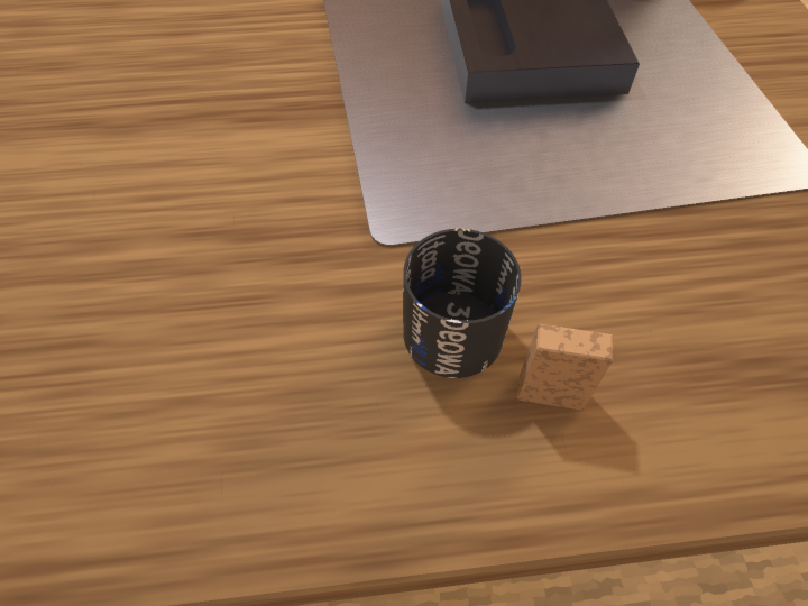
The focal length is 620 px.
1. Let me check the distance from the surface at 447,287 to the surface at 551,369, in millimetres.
82
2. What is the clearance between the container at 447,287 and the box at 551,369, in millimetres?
14
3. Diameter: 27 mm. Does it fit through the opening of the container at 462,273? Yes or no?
Yes.
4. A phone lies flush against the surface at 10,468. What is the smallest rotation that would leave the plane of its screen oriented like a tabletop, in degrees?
0
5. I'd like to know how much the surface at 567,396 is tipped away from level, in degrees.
90
